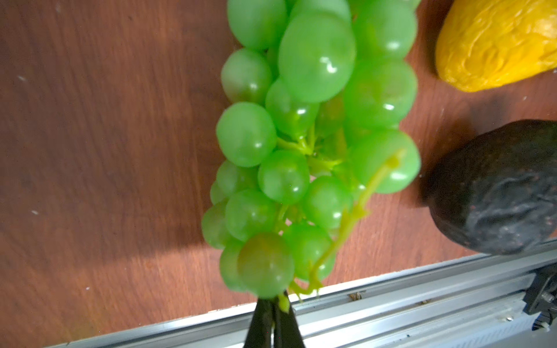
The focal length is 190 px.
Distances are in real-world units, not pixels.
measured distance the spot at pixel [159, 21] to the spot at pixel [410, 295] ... 28.8 centimeters
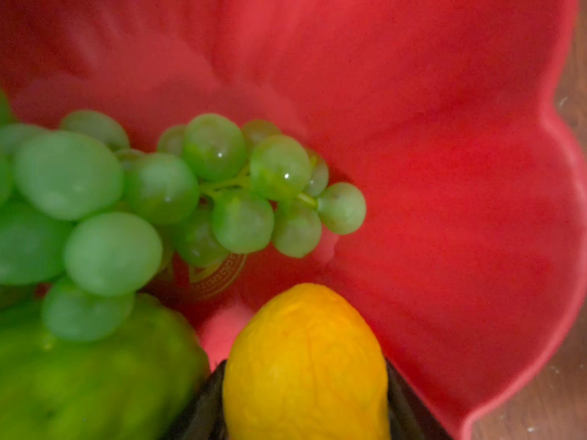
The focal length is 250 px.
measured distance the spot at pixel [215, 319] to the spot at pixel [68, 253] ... 6.9 centimeters
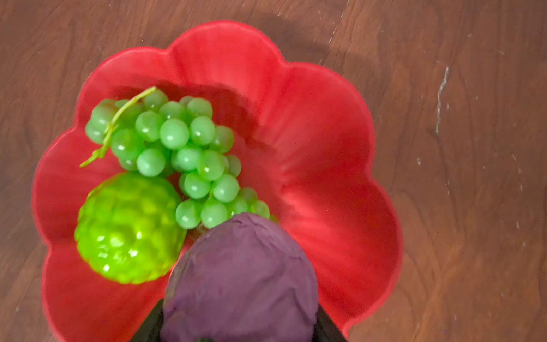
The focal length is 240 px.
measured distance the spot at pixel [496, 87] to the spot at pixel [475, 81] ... 1.5 centimeters
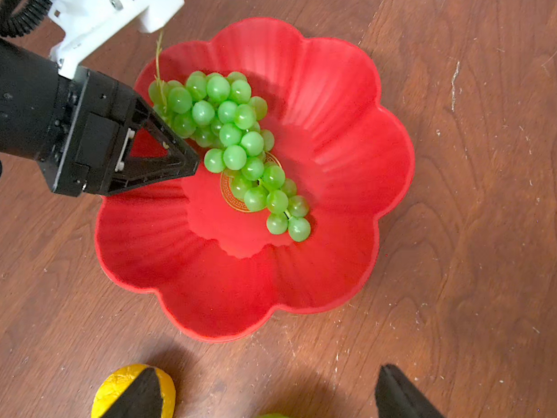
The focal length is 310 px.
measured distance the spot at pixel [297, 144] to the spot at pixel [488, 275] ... 18.6 centimeters
